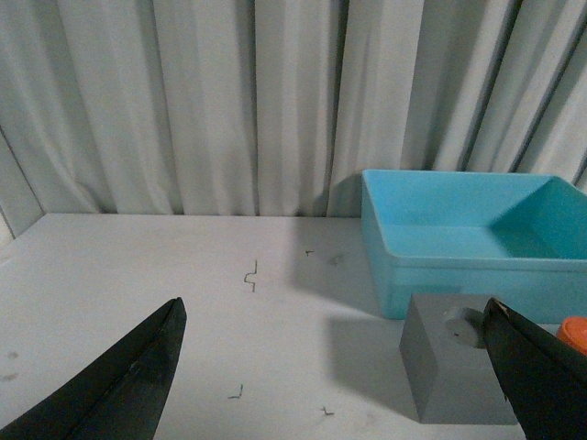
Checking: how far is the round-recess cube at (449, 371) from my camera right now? Roughly 11.6 in from the viewpoint.
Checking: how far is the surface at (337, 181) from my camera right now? Roughly 24.2 in from the viewpoint.
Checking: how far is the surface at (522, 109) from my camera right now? Roughly 21.5 in from the viewpoint.
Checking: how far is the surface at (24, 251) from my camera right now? Roughly 22.1 in from the viewpoint.
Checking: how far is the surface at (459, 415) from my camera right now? Roughly 12.9 in from the viewpoint.
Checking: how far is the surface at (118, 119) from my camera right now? Roughly 21.4 in from the viewpoint.
